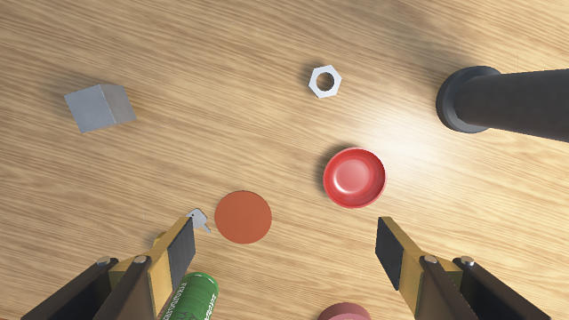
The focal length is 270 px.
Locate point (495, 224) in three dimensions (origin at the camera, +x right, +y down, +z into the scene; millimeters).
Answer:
(334, 102, 426)

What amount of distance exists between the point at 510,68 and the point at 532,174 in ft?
0.540

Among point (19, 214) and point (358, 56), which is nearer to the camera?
point (358, 56)

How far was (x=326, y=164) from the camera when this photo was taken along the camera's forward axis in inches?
15.77

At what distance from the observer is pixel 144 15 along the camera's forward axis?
0.352 meters

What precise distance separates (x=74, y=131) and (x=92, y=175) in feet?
0.223

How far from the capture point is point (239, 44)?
361mm

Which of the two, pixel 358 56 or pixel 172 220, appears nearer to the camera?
pixel 358 56

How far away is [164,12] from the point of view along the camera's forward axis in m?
0.351

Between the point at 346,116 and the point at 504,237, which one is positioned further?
the point at 504,237

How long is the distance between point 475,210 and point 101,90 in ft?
1.806

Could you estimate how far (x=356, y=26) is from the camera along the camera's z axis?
357mm

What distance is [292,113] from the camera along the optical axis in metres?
0.383

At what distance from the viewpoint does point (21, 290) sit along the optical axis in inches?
17.64

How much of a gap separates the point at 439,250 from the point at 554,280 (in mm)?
208

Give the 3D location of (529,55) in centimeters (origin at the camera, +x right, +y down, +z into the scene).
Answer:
(33.3, -14.2, 36.7)

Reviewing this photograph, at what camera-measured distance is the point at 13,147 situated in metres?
0.391
